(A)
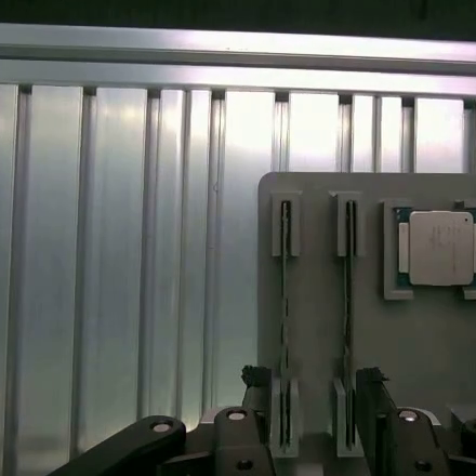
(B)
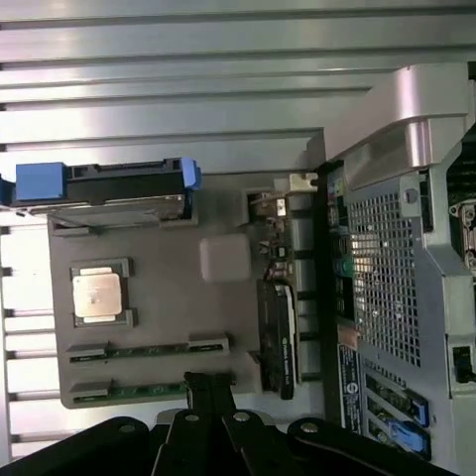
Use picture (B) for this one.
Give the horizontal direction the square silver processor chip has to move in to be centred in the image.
right

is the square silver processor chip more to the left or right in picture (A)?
right

